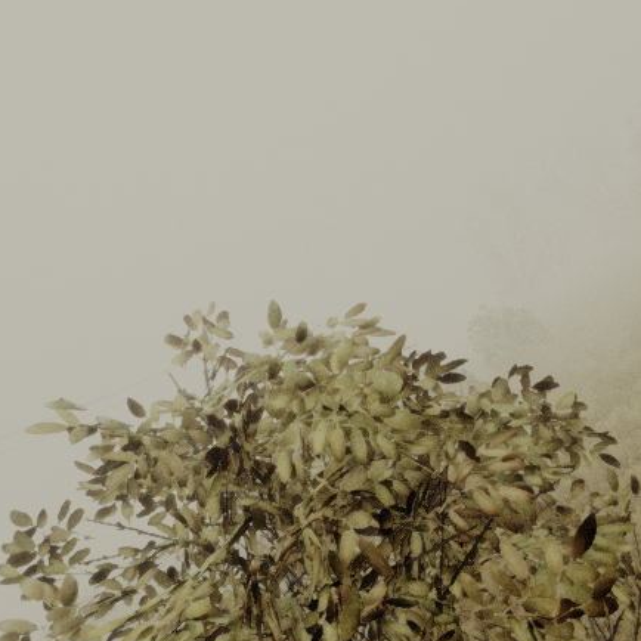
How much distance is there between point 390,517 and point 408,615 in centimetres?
51

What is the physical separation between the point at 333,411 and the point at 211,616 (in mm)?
1235

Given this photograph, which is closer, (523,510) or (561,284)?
(523,510)

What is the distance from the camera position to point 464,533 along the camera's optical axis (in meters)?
2.16

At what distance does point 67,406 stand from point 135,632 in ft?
3.70

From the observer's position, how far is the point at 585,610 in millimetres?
1509

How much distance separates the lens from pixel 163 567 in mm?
21720

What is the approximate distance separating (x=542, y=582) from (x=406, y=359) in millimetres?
1222

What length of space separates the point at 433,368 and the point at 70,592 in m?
2.09

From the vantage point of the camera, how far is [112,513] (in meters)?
3.18

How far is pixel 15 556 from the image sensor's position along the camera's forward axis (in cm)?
263

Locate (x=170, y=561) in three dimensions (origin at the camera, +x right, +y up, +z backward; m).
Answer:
(-6.59, -10.92, -22.06)

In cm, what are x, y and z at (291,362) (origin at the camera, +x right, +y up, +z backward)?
(-12, -20, -224)

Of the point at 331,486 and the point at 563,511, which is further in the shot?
the point at 563,511

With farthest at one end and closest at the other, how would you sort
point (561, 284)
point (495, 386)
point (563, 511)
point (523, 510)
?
point (561, 284) → point (563, 511) → point (495, 386) → point (523, 510)

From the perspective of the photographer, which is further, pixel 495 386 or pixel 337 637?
pixel 495 386

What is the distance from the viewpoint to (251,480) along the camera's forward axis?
2.43 m

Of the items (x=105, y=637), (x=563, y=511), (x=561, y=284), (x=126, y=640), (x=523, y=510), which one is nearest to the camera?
(x=126, y=640)

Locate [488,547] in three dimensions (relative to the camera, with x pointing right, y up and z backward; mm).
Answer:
(1100, -1480, -2951)

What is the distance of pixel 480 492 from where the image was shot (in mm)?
1898

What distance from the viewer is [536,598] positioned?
1533 millimetres

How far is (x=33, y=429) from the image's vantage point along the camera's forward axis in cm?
225
